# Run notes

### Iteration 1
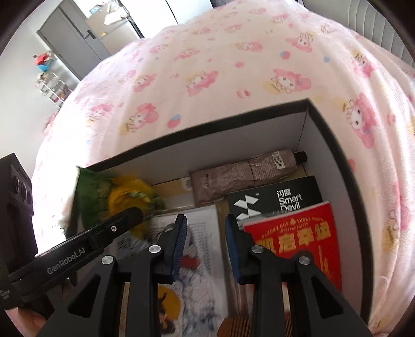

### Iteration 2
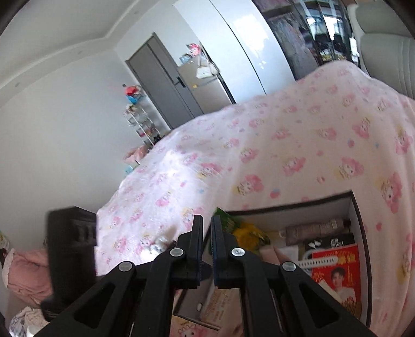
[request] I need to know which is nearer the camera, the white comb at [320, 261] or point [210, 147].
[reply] white comb at [320, 261]
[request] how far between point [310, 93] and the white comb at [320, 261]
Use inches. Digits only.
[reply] 33.5
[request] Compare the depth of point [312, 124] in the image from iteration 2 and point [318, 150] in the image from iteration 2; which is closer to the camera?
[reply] point [318, 150] in the image from iteration 2
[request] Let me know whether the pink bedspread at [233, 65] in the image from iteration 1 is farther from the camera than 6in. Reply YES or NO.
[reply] YES
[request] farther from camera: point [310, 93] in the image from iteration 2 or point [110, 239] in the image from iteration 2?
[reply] point [310, 93] in the image from iteration 2
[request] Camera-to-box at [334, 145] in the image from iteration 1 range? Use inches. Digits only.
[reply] 3.8
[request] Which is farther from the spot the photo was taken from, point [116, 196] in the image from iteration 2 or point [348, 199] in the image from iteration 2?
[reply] point [116, 196] in the image from iteration 2
